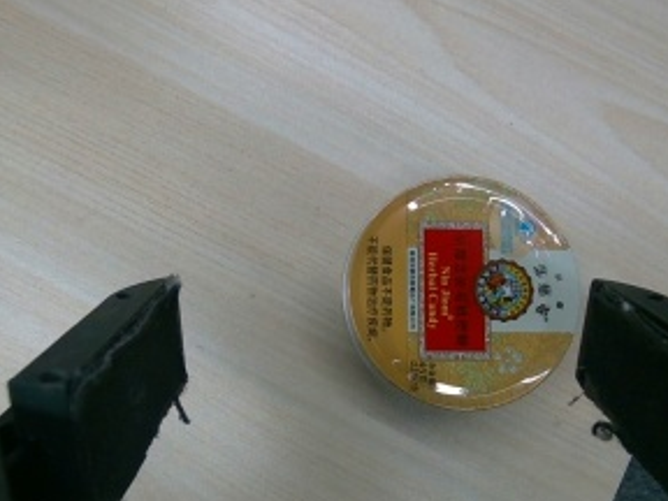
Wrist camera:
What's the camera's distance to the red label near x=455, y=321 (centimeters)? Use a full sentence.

Along the camera's viewing axis, the red label near x=455, y=321 is 14.4 centimeters out.

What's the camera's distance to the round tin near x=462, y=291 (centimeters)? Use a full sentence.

Along the camera's viewing axis, the round tin near x=462, y=291 is 14.6 centimeters out.

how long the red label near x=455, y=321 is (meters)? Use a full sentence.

Based on the photo, the length of the red label near x=455, y=321 is estimated at 0.035 meters.

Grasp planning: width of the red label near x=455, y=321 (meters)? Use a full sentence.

The red label near x=455, y=321 has a width of 0.015 meters.

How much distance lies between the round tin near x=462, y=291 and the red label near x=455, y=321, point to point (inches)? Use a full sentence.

Going straight from the round tin near x=462, y=291 to the red label near x=455, y=321 covers 0.4 inches.

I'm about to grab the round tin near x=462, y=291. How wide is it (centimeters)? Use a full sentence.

Side to side, the width of the round tin near x=462, y=291 is about 6.6 centimeters.

